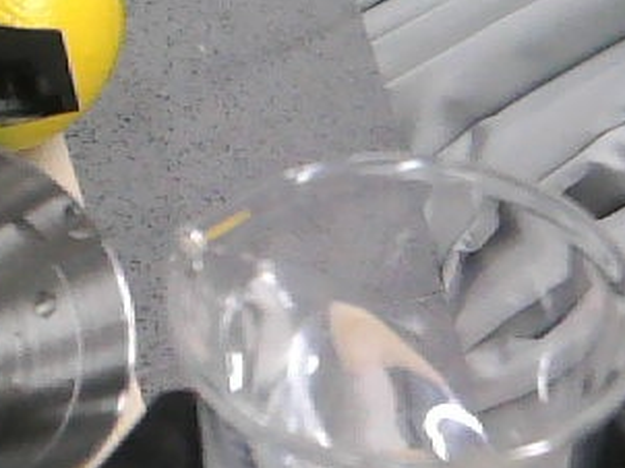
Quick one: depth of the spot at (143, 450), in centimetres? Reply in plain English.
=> Somewhere near 10.0 cm.
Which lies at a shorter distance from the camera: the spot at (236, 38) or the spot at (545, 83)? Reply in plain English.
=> The spot at (236, 38) is closer.
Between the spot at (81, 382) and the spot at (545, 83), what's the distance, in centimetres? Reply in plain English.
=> Roughly 55.4 cm in a straight line.
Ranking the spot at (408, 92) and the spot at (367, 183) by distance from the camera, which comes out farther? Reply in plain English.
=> The spot at (408, 92) sits farther back.
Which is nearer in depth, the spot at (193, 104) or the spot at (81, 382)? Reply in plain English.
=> The nearer one is the spot at (81, 382).
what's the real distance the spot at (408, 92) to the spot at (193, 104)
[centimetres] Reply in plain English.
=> Somewhere around 21.5 cm.
